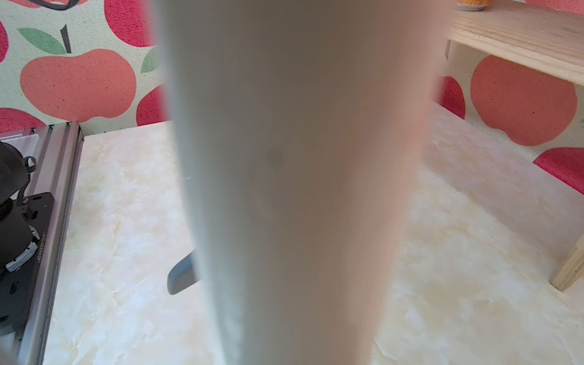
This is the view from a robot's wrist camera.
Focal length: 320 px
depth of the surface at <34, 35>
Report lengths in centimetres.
52.5 cm
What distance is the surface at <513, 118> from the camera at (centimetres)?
59.2 cm
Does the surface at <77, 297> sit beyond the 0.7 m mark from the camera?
nope
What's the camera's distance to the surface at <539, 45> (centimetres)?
33.2 cm
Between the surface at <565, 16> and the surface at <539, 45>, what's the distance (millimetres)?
152 mm
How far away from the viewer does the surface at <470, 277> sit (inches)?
15.1 in
